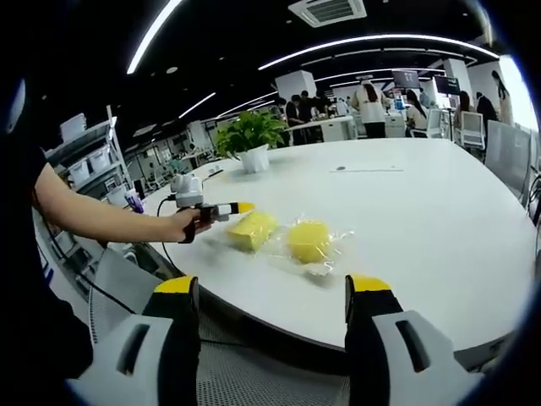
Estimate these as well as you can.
What gripper opening do I need for the yellow silicone block at (308, 240), in metres? Answer: 0.072 metres.
How far off is the yellow silicone block at (308, 240) from whoever took this picture, in metres? Answer: 0.291 metres.
What depth would a depth sensor at the camera report for the potted plant, in metres? Answer: 0.809 metres.
